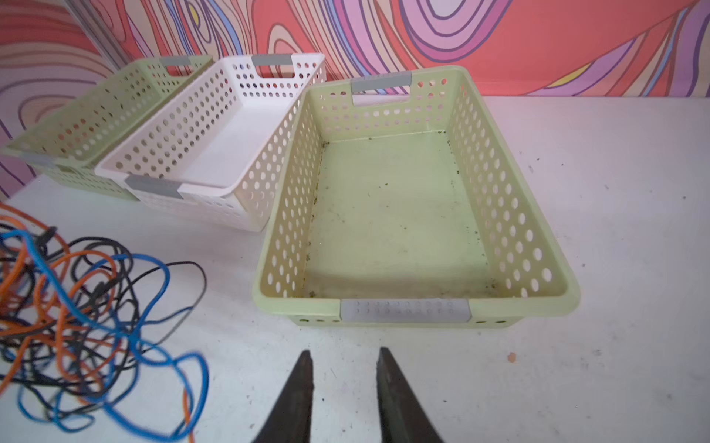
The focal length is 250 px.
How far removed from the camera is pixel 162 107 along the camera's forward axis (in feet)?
1.213

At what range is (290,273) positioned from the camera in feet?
0.771

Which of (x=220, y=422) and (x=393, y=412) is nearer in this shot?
(x=393, y=412)

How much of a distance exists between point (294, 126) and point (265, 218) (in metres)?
0.112

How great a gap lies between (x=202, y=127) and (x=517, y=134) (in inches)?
19.59

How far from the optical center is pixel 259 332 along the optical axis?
9.62 inches

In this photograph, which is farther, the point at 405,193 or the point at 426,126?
the point at 426,126

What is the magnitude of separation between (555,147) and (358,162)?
0.260m

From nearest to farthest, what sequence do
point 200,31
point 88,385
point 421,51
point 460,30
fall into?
point 88,385, point 460,30, point 421,51, point 200,31

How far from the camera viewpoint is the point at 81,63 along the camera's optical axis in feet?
1.836

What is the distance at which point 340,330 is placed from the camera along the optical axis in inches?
9.21

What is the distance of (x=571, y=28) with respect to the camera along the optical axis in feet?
1.163

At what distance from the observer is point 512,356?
203 millimetres

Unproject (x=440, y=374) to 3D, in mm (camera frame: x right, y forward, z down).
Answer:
(81, 202, 118)

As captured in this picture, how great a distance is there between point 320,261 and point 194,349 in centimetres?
14.6

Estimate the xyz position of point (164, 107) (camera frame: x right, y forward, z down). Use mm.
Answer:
(-264, 371, -158)

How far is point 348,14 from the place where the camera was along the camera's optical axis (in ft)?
1.393

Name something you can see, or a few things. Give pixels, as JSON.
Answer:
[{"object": "cables", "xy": [77, 302]}]
